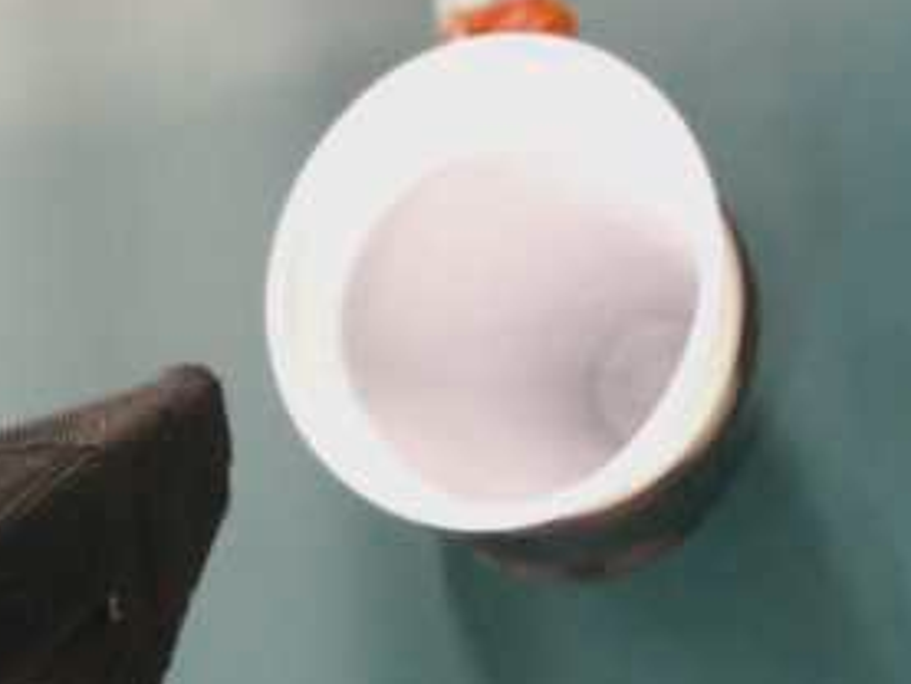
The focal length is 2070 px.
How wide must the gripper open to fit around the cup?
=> Roughly 7.8 cm.
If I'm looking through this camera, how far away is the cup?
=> Roughly 37.9 cm.
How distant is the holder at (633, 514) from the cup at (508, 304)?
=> Roughly 5.1 cm.
